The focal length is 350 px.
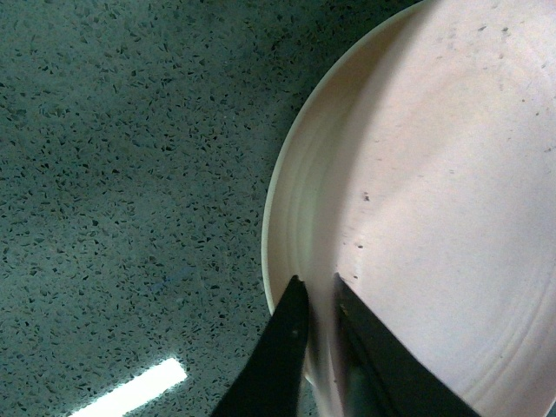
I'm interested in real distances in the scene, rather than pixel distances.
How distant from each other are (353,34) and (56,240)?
171 millimetres

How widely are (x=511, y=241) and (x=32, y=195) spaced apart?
215 mm

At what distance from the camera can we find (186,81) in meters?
0.158

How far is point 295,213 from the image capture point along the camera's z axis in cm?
15.8

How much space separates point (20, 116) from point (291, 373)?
0.157 metres

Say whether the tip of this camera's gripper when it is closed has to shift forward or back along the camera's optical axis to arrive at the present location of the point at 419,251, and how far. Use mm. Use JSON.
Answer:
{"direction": "forward", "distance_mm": 24}

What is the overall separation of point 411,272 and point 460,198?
3.5 centimetres

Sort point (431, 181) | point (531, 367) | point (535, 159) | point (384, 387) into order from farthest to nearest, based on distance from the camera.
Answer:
point (531, 367) > point (535, 159) > point (431, 181) > point (384, 387)

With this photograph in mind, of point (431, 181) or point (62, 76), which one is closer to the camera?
point (431, 181)

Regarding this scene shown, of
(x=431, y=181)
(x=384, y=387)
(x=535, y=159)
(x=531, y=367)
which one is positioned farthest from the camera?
(x=531, y=367)

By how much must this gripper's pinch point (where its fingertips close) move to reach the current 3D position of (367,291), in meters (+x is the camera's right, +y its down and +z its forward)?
(0.022, 0.005, 0.016)

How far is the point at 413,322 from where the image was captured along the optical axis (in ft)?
0.438

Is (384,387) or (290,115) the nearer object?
(384,387)

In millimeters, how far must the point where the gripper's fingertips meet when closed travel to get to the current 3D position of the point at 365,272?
25

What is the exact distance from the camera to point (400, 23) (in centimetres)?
14.9

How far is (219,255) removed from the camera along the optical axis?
0.572 ft

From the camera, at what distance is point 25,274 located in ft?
0.514

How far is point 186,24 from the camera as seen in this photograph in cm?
15.4

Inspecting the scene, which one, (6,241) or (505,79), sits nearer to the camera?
(505,79)

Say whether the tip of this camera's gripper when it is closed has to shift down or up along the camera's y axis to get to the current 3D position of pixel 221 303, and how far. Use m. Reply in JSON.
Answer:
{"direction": "down", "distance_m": 0.025}

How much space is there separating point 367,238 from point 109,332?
13.4 cm

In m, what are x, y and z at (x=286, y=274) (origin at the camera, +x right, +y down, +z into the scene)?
(0.004, 0.028, 0.161)

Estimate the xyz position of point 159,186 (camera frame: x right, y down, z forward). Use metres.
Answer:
(-0.056, -0.013, 0.163)

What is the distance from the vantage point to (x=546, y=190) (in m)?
0.152

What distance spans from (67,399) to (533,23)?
0.837 ft

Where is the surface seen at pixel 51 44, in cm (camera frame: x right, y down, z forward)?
(-9.5, -7.1, 14.5)

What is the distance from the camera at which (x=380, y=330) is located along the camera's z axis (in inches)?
2.97
